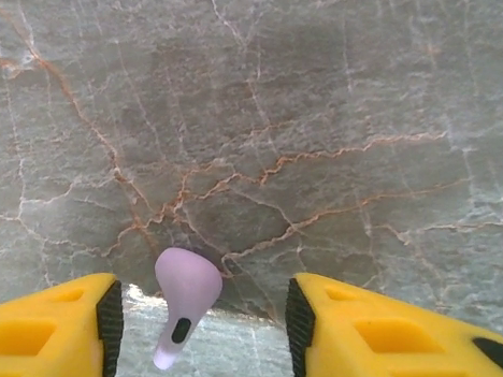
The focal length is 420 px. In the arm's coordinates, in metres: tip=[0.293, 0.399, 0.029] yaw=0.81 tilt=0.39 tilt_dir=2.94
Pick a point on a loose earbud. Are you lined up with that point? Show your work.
Loose earbud: pixel (184, 293)
Going straight down, the gripper lands at: (209, 282)
Offset right in the image ≈ -0.005 m
Offset up in the image ≈ -0.002 m
Image right, in the arm's axes = (cos(yaw), sin(yaw)) = (cos(0.81), sin(0.81)) = (0.689, 0.724)
Image up, in the arm's axes = (-sin(yaw), cos(yaw)) = (-0.724, 0.689)
Move = offset right · image right + offset up · image up = -0.005 · (0.689, 0.724) + (-0.002) · (-0.724, 0.689) = (-0.002, -0.005) m
Target = tip + move = (0.293, 0.399) + (-0.002, -0.005) = (0.291, 0.394) m
Length of the move = √((-0.002)² + (-0.005)²) = 0.005 m
Lined up (within 0.02 m)? 0.005 < 0.02, so yes
